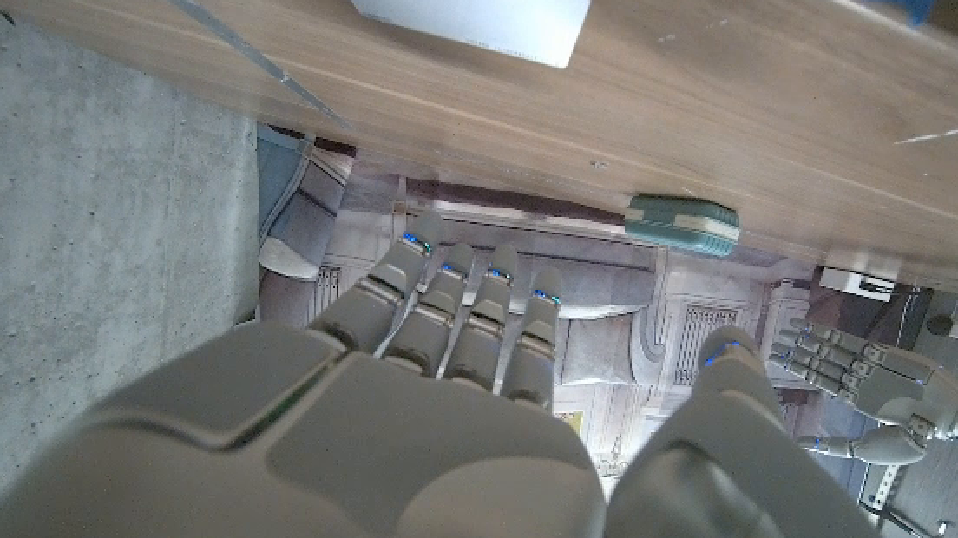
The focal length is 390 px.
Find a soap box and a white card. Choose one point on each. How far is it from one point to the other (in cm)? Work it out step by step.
Soap box: at (682, 223), depth ≈ 42.6 cm
White card: at (464, 2), depth ≈ 13.2 cm
Difference across the image ≈ 19.1 cm
Depth difference = 42.6 - 13.2 = 29.4 cm
Total distance = √(difference across the image² + depth difference²) = √(19.1² + 29.4²) = 35.1 cm
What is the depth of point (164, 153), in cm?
48.3
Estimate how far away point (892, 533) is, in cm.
197.4
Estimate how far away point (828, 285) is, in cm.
102.5
